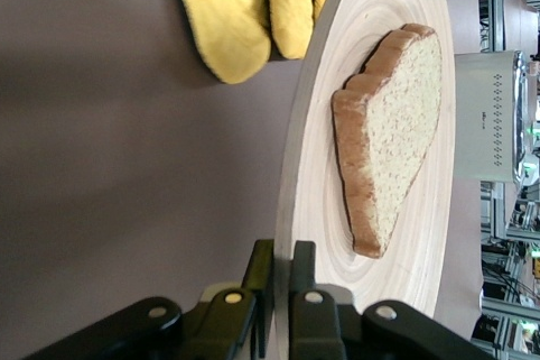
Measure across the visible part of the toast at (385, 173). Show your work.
Real span: about 13.1 cm
Edges: (385, 35), (385, 250)
Span in pixels = 250 - 35 = 215 px
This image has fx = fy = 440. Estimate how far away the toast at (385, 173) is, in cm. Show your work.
Depth = focal length * real span / span in pixels = 440 * 13.1 / 215 = 26.8 cm
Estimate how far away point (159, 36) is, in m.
0.310
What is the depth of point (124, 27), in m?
0.285
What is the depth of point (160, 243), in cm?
31.3
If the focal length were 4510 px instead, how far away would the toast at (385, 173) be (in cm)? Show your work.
Depth = focal length * real span / span in pixels = 4510 * 13.1 / 215 = 274.8 cm
